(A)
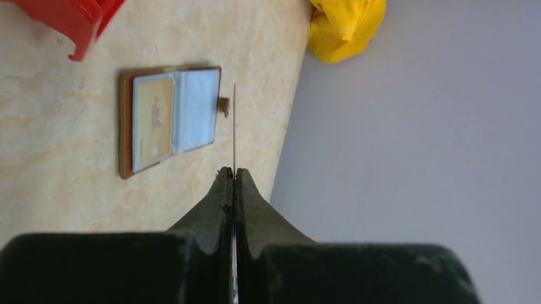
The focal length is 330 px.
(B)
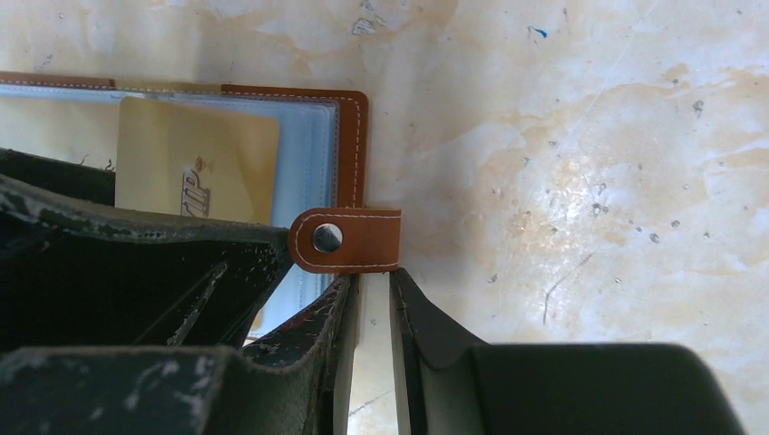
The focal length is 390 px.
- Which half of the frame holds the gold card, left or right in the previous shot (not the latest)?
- left
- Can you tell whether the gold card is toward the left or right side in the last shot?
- left
